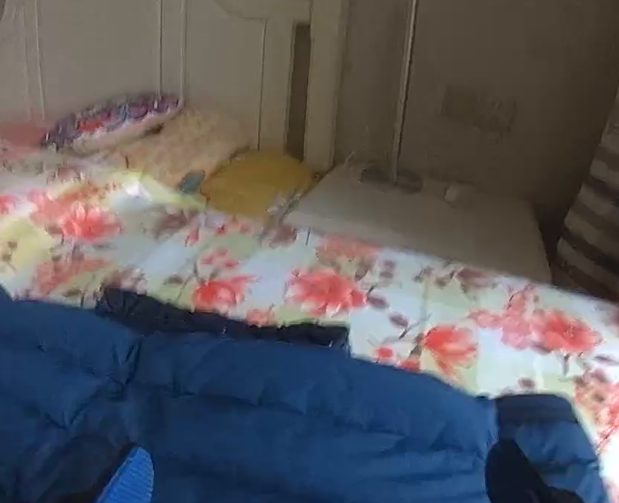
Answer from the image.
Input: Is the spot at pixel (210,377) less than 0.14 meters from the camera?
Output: No.
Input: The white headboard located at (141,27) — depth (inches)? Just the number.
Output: 47.2
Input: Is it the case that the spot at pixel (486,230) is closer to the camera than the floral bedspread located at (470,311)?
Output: No.
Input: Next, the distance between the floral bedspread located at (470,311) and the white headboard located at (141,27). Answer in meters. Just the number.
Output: 1.251
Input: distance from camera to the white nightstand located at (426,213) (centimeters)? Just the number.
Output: 96.8
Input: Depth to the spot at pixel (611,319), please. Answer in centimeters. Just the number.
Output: 42.9
